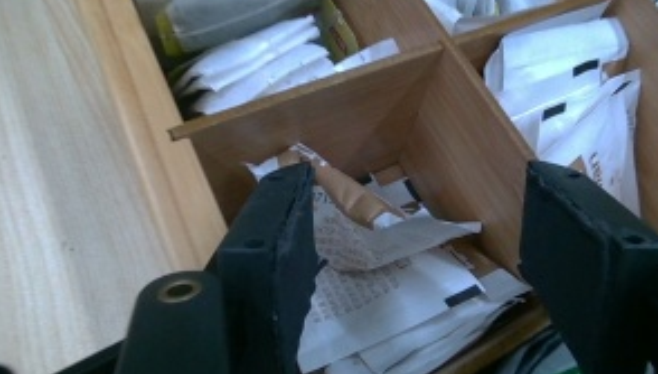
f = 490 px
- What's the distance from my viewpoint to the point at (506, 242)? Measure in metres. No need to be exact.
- Somewhere near 0.13 m.
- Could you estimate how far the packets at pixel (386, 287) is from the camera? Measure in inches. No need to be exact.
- I'd say 5 in.
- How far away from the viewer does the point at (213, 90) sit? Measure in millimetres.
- It's 139 mm away.
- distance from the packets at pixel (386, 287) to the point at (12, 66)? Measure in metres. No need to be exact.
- My estimate is 0.18 m.
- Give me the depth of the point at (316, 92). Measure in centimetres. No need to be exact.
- Approximately 12 cm.
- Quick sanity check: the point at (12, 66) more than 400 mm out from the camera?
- no
